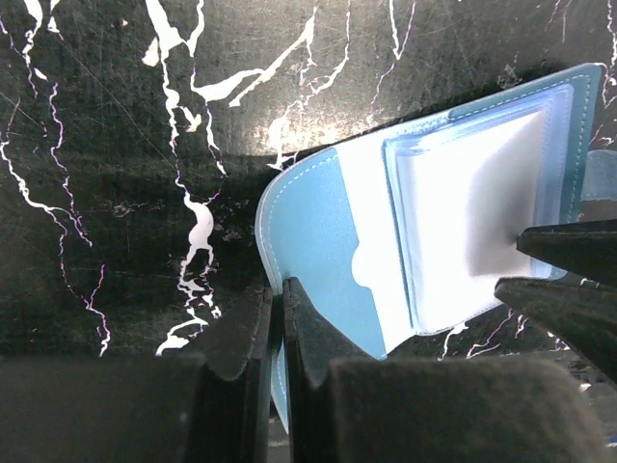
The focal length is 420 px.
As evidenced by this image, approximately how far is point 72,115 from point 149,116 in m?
0.022

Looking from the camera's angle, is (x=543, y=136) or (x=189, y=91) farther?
(x=543, y=136)

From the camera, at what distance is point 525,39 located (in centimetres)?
15.2

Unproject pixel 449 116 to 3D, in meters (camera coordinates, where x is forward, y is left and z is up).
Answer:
(0.155, -0.051, 0.042)

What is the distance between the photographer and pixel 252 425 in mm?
61

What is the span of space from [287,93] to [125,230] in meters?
0.073

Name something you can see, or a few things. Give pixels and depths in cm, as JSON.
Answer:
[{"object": "open blue card holder", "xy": [316, 242], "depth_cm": 15.5}]

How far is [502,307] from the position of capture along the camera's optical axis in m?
0.217

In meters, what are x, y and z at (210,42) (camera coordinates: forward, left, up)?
(0.123, 0.029, 0.057)

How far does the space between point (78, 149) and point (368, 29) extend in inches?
3.92

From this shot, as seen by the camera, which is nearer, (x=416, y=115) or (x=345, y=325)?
(x=416, y=115)

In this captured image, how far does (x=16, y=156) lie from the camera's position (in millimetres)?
122

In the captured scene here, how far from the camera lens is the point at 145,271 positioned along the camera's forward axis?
152 millimetres

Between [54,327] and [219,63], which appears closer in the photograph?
[219,63]

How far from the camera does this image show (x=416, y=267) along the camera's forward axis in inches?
7.03

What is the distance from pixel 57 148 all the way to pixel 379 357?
0.157 meters

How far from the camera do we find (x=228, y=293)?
16.7 centimetres

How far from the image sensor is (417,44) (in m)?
0.142
